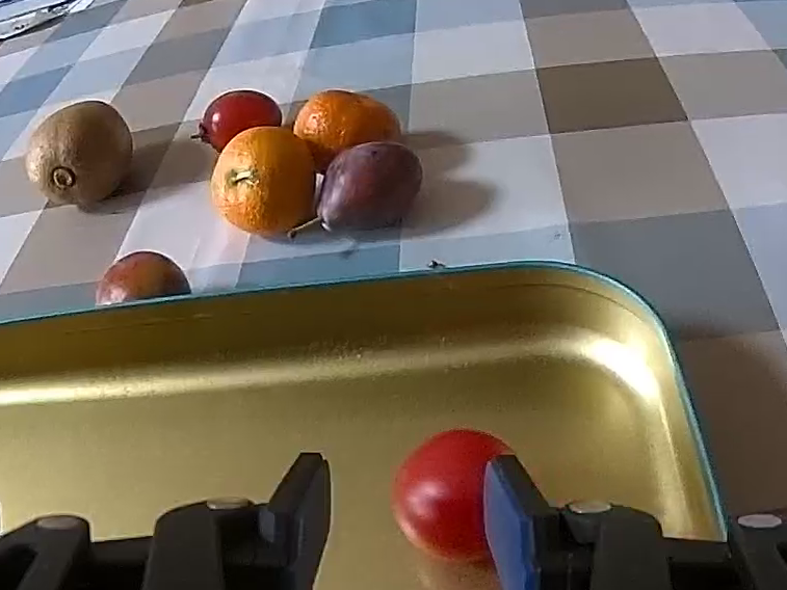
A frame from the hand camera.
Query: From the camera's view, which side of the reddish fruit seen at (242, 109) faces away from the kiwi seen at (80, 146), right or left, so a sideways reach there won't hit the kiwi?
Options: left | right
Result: right
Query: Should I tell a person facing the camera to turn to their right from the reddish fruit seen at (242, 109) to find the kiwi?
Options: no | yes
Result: yes
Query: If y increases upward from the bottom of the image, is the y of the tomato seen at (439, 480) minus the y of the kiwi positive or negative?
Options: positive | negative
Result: negative
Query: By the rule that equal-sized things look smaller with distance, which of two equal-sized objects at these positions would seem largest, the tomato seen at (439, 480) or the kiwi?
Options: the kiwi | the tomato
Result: the tomato
